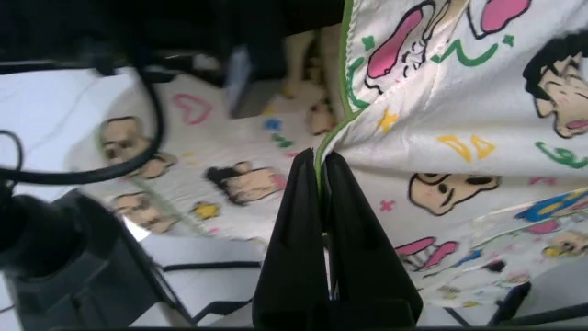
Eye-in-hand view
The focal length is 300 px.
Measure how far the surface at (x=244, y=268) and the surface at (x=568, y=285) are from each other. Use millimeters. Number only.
1142
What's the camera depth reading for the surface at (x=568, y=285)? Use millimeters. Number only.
1024
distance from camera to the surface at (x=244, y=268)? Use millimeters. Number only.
1096
